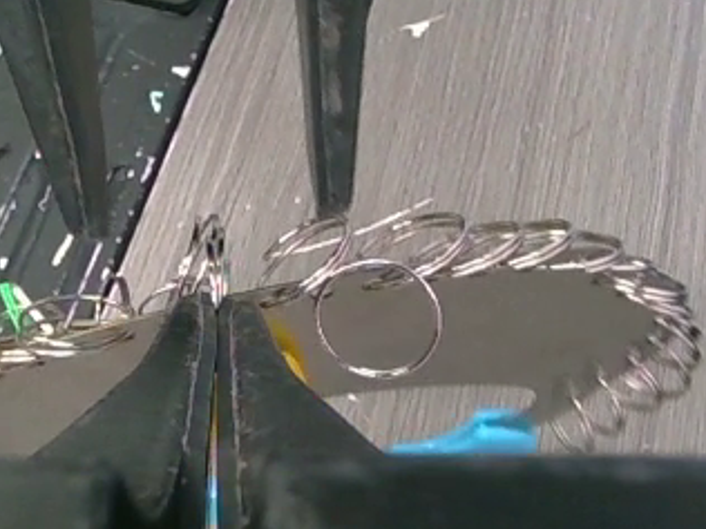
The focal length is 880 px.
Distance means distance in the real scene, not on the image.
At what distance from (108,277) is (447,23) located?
0.212m

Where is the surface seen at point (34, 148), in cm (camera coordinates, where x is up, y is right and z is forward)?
(5.7, -15.6, 41.3)

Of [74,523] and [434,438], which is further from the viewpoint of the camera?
[434,438]

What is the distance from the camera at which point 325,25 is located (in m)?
0.135

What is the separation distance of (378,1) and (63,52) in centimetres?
34.2

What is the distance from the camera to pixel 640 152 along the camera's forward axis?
42.2 centimetres

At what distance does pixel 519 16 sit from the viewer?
0.450 m

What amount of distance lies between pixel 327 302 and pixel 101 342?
0.137ft

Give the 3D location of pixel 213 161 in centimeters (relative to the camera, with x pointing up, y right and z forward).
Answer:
(4.9, -6.7, 41.6)

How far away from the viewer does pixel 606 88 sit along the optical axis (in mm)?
434

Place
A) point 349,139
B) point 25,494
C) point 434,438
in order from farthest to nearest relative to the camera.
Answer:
point 434,438 > point 349,139 > point 25,494

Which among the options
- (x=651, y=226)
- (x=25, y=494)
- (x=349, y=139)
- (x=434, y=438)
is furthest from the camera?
(x=651, y=226)

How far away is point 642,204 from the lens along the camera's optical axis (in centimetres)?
41.2

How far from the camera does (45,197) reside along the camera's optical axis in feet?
1.332

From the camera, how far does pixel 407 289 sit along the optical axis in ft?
0.533

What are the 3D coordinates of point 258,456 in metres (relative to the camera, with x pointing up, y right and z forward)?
(-0.018, -0.009, 0.082)

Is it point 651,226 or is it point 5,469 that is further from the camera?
point 651,226

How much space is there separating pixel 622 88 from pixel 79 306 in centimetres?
27.5

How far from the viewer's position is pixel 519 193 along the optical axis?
0.413 meters

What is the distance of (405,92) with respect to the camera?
43.2 centimetres

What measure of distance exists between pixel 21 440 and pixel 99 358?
3.0 centimetres

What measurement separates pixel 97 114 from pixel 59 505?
0.396ft
